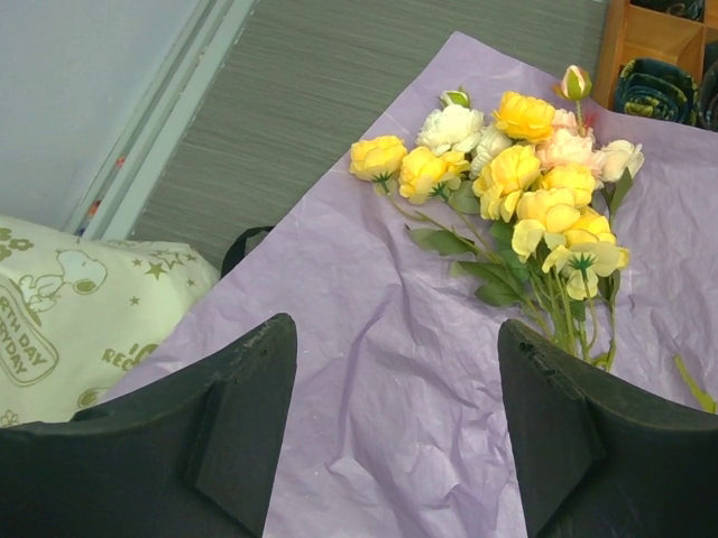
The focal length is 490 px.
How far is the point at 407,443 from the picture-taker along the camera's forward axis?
346 millimetres

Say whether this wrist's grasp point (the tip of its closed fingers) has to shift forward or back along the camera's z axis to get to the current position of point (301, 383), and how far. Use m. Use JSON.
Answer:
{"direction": "forward", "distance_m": 0.205}

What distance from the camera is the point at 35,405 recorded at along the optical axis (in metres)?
0.317

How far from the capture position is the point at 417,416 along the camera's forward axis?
0.355m

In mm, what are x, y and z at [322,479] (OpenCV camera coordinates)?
(-22, 132, 305)

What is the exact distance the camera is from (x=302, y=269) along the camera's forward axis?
0.410m

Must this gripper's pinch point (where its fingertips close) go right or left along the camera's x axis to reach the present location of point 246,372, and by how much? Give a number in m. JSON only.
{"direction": "left", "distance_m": 0.035}

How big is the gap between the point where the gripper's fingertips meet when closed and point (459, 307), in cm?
28.7

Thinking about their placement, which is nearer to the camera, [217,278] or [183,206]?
[217,278]

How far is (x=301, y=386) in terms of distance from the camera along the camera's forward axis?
1.159ft

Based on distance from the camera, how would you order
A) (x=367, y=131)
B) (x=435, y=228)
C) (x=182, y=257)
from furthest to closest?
(x=367, y=131) → (x=435, y=228) → (x=182, y=257)

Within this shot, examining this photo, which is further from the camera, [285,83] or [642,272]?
[285,83]

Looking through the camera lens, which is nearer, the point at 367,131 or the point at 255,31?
the point at 367,131

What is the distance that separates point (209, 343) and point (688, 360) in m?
0.386

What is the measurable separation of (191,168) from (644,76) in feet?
1.493

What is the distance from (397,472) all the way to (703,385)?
0.262 meters

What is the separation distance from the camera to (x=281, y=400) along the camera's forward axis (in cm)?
13.4

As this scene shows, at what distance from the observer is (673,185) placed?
1.386ft

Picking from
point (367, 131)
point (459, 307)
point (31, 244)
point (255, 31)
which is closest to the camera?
point (31, 244)

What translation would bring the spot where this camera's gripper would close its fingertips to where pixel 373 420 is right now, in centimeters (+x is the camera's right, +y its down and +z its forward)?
(-0.1, 8.8, 19.3)

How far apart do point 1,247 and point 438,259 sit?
1.049ft

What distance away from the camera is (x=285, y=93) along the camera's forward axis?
1.684 ft

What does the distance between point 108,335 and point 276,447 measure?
0.248 m

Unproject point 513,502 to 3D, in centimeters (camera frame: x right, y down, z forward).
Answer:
(11.8, 17.9, 35.9)

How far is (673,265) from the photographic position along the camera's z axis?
1.353ft

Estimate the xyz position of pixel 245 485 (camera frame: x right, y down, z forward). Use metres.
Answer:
(-0.024, 0.046, 0.104)

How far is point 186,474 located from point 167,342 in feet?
0.942
